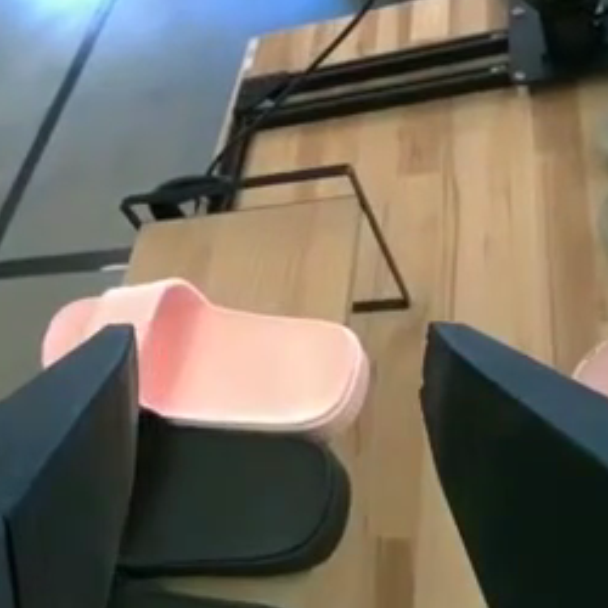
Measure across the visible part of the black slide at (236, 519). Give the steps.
Physical size ≈ 8.1 cm
Edges: (228, 574), (249, 433)
Size in the image = √((249 − 228)² + (574 − 433)²) = 143 px
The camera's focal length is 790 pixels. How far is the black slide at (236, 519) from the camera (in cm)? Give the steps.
Distance = focal length × physical size ÷ size in the image = 790 × 8.1 ÷ 143 = 44.7 cm
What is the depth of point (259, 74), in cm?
102.1
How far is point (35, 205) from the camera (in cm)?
255.1
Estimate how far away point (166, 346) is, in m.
0.548
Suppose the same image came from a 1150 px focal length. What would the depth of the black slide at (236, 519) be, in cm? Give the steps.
Distance = focal length × physical size ÷ size in the image = 1150 × 8.1 ÷ 143 = 65.1 cm
